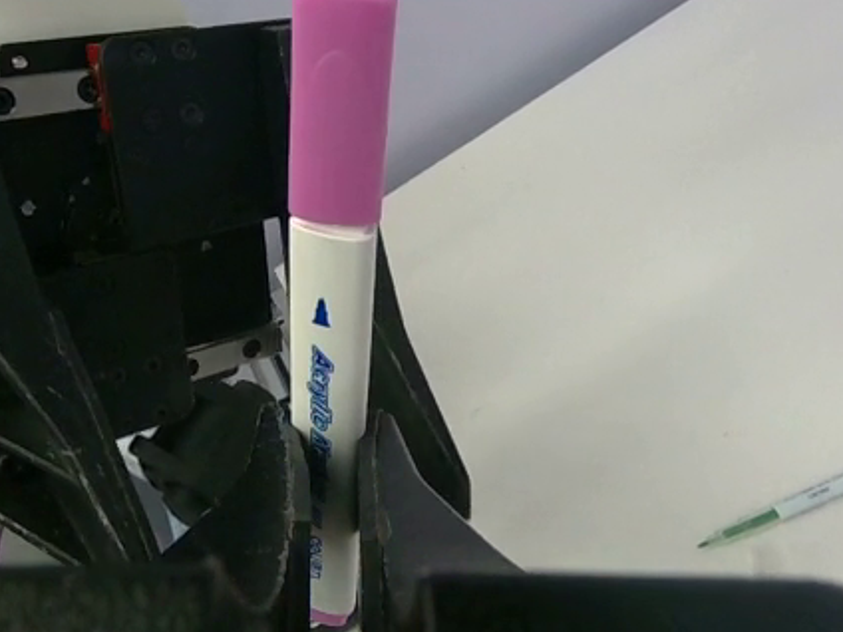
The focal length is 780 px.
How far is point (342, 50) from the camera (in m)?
0.093
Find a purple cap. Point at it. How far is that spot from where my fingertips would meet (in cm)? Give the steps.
Where the fingertips would meet: pixel (339, 430), depth ≈ 14.9 cm
Purple cap: pixel (342, 10), depth ≈ 9.0 cm
Forward = object depth - fingertip depth = 9.0 - 14.9 = -5.9 cm
Right of the fingertips ≈ 0.1 cm
Down from the fingertips ≈ -5.6 cm
Distance = √(forward² + right² + down²) = √((-5.9)² + 0.1² + (-5.6)²) = 8.1 cm
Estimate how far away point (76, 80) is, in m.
0.177
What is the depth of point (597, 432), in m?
0.515
